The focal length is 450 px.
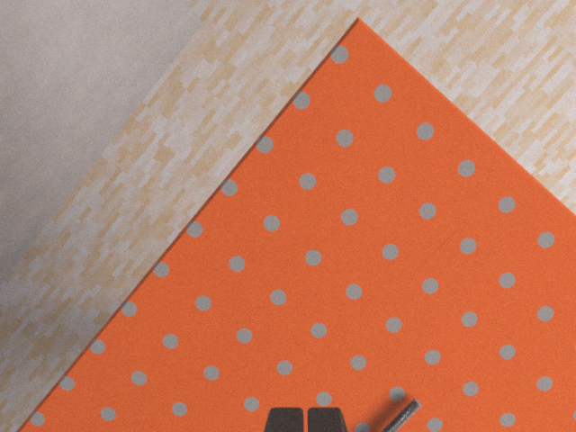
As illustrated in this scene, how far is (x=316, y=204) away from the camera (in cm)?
24.2

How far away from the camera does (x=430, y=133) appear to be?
236 mm

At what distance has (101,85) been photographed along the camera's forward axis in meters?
0.885

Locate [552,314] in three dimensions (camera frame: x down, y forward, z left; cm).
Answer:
(5.5, 25.1, -14.8)

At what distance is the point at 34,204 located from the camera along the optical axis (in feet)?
3.378

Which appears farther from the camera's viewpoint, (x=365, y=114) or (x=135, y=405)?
(x=135, y=405)

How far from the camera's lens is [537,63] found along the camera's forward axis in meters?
1.121

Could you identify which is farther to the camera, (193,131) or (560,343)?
(193,131)

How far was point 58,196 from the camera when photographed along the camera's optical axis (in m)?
1.125

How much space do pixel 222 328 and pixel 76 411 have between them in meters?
0.102

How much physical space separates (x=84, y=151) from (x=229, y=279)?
94.0 centimetres

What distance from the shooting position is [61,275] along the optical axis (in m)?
1.222

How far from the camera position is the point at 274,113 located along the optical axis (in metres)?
1.147

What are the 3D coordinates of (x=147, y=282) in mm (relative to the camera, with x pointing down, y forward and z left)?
(37, 250, 79)

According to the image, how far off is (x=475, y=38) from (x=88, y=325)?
1.269 m

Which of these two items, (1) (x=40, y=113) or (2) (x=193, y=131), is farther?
(2) (x=193, y=131)

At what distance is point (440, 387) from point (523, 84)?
1.094 m
